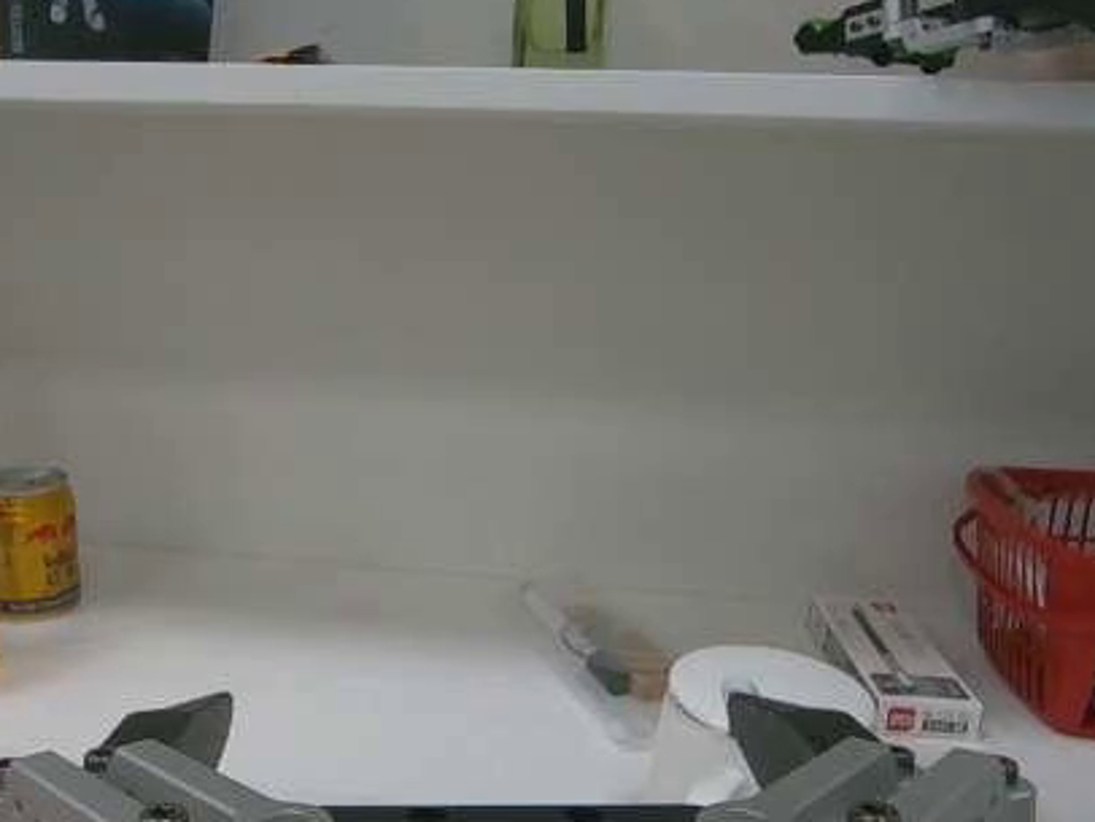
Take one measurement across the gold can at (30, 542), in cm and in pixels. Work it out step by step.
Physical size ≈ 9.7 cm
Edges: (25, 466), (36, 612)
Apparent size = √((36 - 25)² + (612 - 466)²) = 146 px
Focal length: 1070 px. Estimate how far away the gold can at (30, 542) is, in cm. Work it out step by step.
Distance from the camera = focal length · physical size / apparent size = 1070 · 9.7 / 146 = 71.1 cm
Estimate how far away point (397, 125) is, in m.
0.721
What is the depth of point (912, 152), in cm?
67.7
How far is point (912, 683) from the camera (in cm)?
61.1
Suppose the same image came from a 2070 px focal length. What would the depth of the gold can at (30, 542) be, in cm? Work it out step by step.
Distance from the camera = focal length · physical size / apparent size = 2070 · 9.7 / 146 = 137.5 cm
